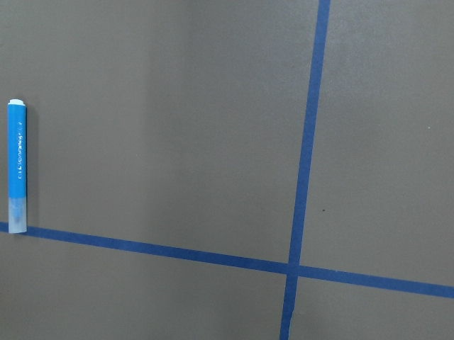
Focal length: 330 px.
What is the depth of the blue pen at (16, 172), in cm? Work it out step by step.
Real size ≈ 13.4 cm
Opposite edges: (16, 99), (17, 232)
Size in the image = sqrt((17 - 16)^2 + (232 - 99)^2) = 133 px
Depth = focal length * real size / size in the image = 330 * 13.4 / 133 = 33.2 cm
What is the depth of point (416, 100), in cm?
28.8
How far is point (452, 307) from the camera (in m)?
0.282
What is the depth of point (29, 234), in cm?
33.5
